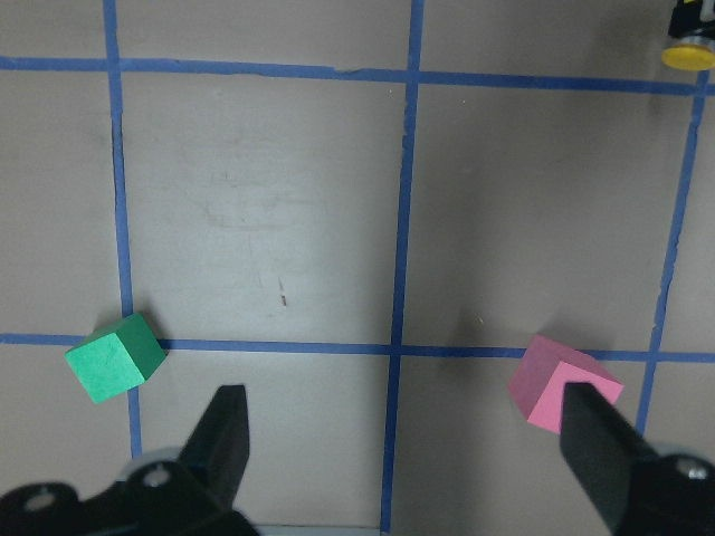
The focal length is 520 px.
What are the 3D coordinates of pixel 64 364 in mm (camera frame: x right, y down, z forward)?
(-274, 89, 471)

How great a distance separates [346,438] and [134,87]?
35.8 centimetres

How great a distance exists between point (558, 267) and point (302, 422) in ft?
0.90

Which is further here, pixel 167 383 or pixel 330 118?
pixel 167 383

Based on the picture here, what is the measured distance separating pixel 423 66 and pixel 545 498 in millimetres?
422

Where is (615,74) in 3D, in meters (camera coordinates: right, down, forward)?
(0.202, -0.157, 0.424)

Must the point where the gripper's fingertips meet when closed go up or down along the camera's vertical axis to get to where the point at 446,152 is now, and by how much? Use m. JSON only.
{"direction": "up", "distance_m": 0.134}

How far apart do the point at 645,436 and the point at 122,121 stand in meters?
0.55

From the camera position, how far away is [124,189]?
436mm

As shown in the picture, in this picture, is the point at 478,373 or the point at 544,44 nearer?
the point at 544,44

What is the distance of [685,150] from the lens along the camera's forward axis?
44.0 cm

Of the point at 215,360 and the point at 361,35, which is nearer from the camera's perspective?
the point at 361,35

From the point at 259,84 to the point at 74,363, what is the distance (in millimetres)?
271

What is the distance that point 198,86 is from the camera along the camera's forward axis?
419 mm

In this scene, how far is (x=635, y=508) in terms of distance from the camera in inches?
3.16

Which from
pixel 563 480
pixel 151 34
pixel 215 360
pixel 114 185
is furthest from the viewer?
pixel 563 480

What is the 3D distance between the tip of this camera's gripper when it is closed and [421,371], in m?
0.33

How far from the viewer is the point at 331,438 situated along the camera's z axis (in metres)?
0.49

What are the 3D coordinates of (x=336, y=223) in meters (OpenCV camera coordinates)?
(-0.025, -0.037, 0.447)

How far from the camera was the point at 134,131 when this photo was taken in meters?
0.43

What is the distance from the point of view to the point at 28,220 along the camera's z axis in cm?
44.0

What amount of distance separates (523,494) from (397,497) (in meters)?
0.12

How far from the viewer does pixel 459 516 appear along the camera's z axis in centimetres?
51.7

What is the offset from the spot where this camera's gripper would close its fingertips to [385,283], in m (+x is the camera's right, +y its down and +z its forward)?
(0.006, -0.024, 0.301)

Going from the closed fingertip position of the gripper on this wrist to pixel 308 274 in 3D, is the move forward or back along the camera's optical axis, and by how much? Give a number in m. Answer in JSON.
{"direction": "forward", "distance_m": 0.298}

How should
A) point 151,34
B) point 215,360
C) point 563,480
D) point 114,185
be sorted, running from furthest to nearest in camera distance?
point 563,480 > point 215,360 > point 114,185 > point 151,34

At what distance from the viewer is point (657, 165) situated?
44.2 cm
